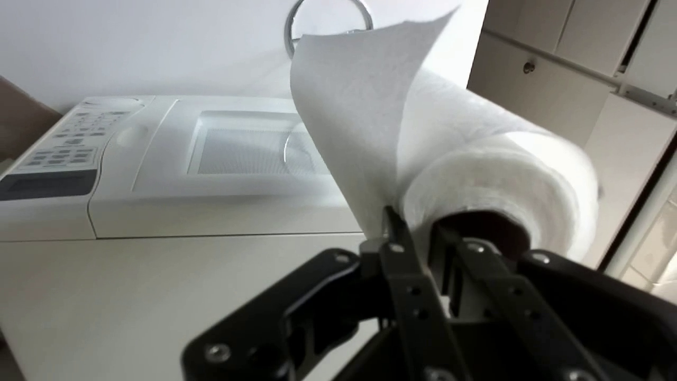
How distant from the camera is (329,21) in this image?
57.4cm

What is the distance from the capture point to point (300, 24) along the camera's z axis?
56.7cm

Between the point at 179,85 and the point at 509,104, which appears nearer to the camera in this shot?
the point at 179,85

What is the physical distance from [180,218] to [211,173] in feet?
0.197

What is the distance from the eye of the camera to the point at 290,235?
0.371 m

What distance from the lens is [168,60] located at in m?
0.559

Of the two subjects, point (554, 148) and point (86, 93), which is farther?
point (86, 93)

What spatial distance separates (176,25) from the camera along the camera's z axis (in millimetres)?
538

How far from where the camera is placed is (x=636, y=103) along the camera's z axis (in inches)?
29.04

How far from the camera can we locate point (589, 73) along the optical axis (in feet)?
2.755

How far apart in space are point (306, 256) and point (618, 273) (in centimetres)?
74.9

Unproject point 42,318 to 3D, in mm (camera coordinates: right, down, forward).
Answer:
(-286, 122, 372)

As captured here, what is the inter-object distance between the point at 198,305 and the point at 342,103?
295 millimetres

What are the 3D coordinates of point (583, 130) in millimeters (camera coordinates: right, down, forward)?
(531, -133, 852)

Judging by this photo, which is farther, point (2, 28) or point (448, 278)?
point (2, 28)

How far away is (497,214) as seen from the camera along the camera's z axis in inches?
5.83

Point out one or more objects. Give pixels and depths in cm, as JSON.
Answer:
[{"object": "loose sheet", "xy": [355, 96], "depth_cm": 19.6}]

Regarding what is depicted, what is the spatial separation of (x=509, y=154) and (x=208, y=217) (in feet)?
0.905
